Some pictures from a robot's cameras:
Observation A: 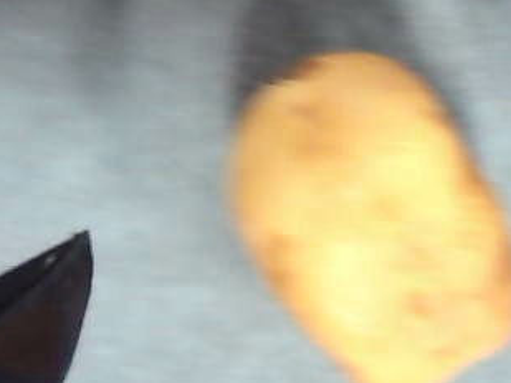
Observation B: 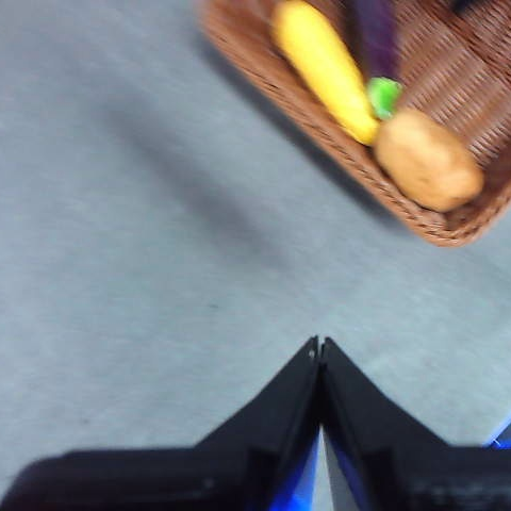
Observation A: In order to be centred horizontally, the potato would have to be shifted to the left.
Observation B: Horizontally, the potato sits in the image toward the right.
